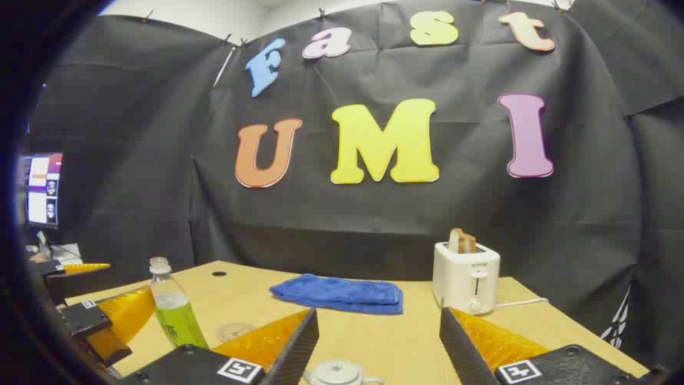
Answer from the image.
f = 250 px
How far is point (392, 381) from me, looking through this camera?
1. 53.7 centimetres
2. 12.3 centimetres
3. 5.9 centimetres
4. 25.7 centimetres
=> 4.
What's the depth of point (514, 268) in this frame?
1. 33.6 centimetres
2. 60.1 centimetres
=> 2.
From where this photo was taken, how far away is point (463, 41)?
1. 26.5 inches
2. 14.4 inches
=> 1.
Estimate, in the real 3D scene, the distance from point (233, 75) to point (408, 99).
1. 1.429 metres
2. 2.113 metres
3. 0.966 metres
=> 3.
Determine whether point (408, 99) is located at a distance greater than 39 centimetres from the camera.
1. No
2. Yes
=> 2.
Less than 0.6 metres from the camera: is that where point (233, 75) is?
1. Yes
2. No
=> 2.
